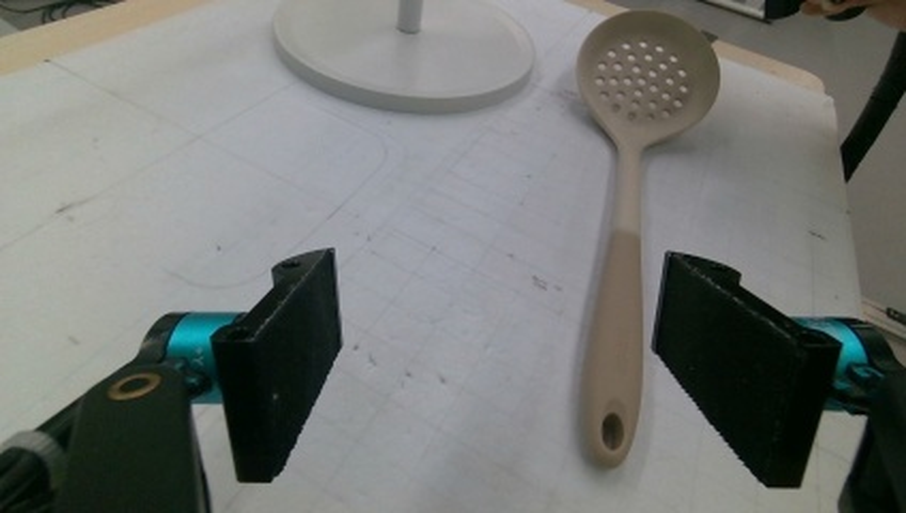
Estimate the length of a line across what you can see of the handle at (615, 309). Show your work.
Physical span ≈ 2.1 cm
Endpoints: (595, 309), (642, 309)
Apparent span = 642 - 595 = 47 px
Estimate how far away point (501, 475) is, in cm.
17.1
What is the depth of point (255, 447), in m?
0.072
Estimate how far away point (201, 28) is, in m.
0.350
